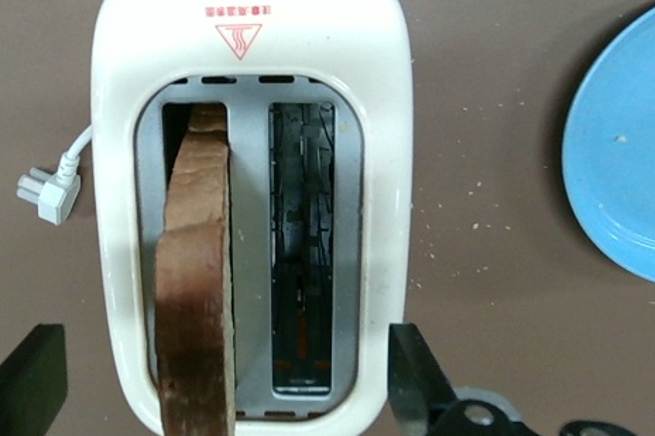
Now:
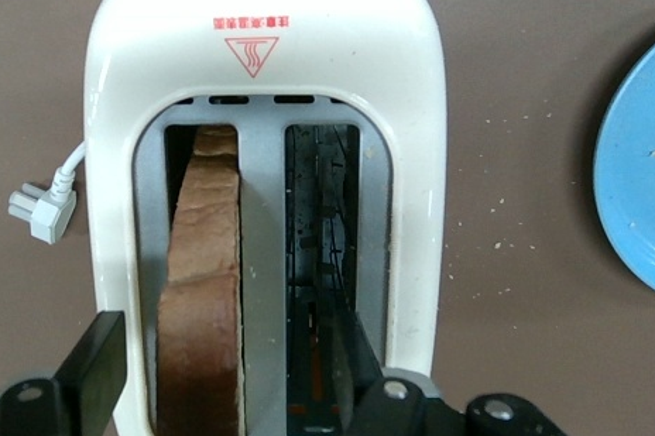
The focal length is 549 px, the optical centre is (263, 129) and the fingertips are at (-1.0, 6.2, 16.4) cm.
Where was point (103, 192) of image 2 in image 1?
[107, 164]
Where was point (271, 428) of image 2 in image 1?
[259, 377]
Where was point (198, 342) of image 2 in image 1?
[190, 275]
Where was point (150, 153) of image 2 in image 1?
[149, 127]
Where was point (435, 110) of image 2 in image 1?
[401, 89]
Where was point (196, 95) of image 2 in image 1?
[190, 75]
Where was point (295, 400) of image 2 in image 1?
[281, 356]
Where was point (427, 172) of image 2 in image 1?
[394, 143]
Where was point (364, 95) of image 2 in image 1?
[338, 75]
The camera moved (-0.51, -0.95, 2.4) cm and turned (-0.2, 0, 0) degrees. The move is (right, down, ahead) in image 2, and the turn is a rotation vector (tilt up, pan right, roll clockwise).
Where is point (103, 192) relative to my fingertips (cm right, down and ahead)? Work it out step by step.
In image 1: (107, 164)
Lens distortion: small
Without the rotation = (107, 164) rotated by (0.2, 0, 0) degrees = (107, 162)
Disparity in y = 162 - 192 = -30 px
Pixels from centre = 162 - 129 = 33 px
Depth = (focal length × move down - pixels from centre × move ahead) / disparity = (549 × (-0.95) - 33 × 2.4) / (-30) = (-521.55 - 79.2) / (-30) = -600.75 / (-30) = 20.0 cm
Right of the camera = (x - centre x) × depth / focal length = (103 - 263) × 20.0 / 549 = -5.8 cm
Down from the camera = (y - centre y) × depth / focal length = (192 - 129) × 20.0 / 549 = 2.3 cm
Offset = (right, down, depth) - fingertips = (-5.8, 2.3, 20.0) - (-1.0, 6.2, 16.4) = (-4.8, -3.9, 3.6) cm
Is that point where the fingertips would close? no
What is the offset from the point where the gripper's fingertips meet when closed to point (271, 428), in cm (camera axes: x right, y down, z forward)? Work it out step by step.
In image 1: (259, 377)
Lens distortion: small
Without the rotation = (259, 377) rotated by (0.2, 0, 0) degrees = (259, 375)
Disparity in y = 375 - 428 = -53 px
Pixels from centre = 375 - 129 = 246 px
Depth = (focal length × move down - pixels from centre × move ahead) / disparity = (549 × (-0.95) - 246 × 2.4) / (-53) = (-521.55 - 590.4) / (-53) = -1111.95 / (-53) = 21.0 cm
Right of the camera = (x - centre x) × depth / focal length = (271 - 263) × 21.0 / 549 = 0.3 cm
Down from the camera = (y - centre y) × depth / focal length = (428 - 129) × 21.0 / 549 = 11.4 cm
Offset = (right, down, depth) - fingertips = (0.3, 11.4, 21.0) - (-1.0, 6.2, 16.4) = (1.3, 5.2, 4.6) cm
Is that point where the fingertips would close? no
